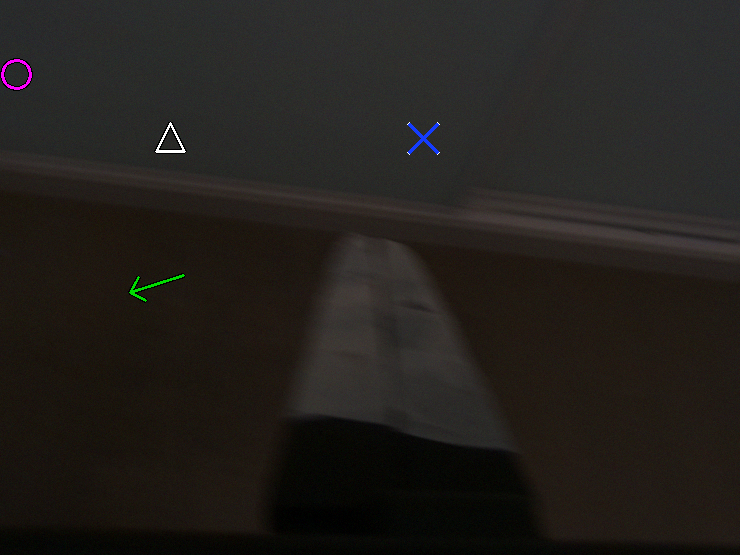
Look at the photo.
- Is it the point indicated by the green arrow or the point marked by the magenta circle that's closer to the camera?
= point marked by the magenta circle
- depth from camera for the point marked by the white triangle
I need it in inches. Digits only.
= 25.6
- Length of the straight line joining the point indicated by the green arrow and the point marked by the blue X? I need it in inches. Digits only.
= 18.2
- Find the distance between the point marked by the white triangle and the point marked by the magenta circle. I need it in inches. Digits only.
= 7.4
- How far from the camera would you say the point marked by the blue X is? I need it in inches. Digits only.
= 24.2
